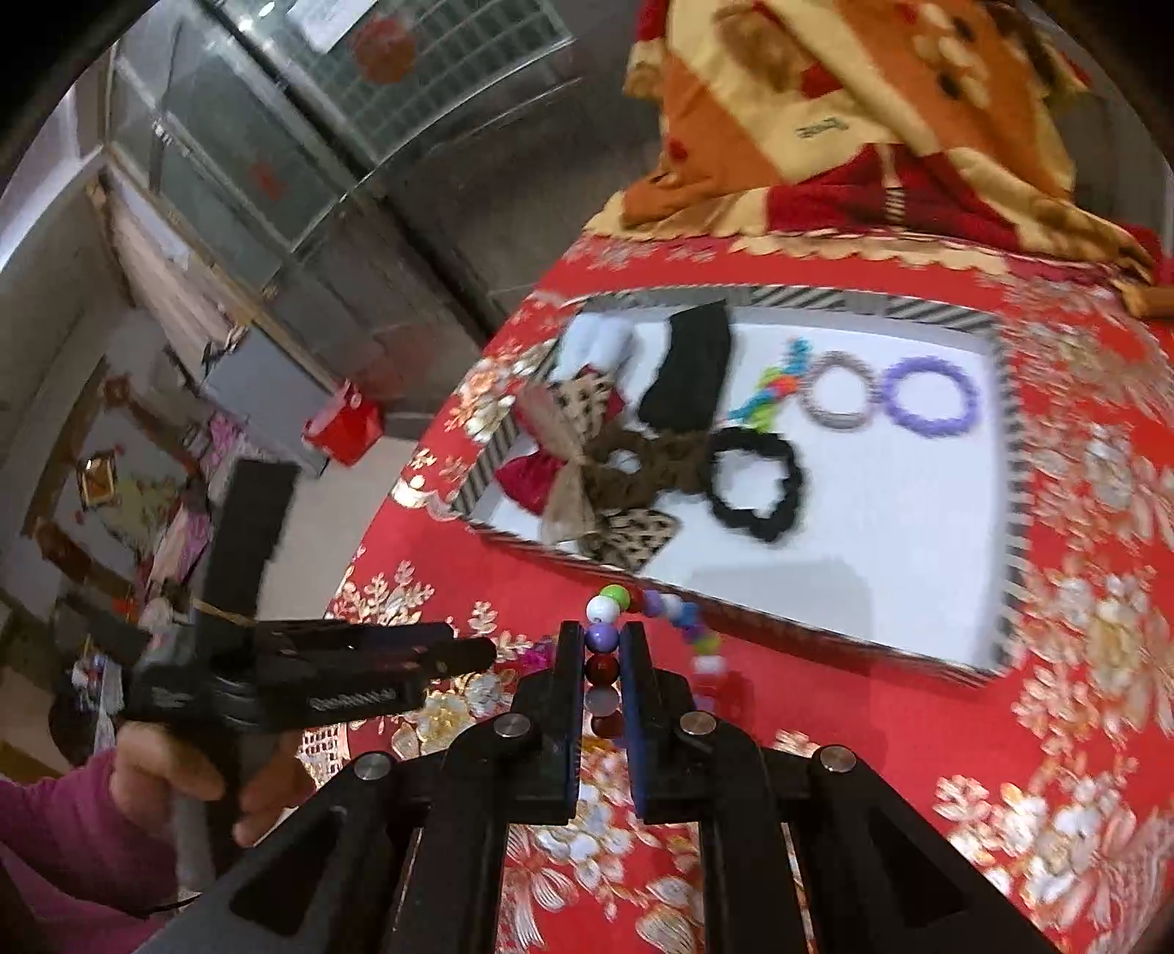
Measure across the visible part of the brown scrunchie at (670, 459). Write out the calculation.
Actual size ≈ 6.9 cm
Edges: (586, 463), (704, 467)
Size in the image = √((704 - 586)² + (467 - 463)²) = 118 px
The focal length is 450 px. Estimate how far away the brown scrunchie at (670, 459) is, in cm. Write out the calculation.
Depth = focal length × actual size / size in the image = 450 × 6.9 / 118 = 26.3 cm
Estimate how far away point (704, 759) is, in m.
0.072
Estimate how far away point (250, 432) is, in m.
2.216
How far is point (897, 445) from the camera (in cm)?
21.4
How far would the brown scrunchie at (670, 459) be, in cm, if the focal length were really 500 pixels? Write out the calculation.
Depth = focal length × actual size / size in the image = 500 × 6.9 / 118 = 29.2 cm
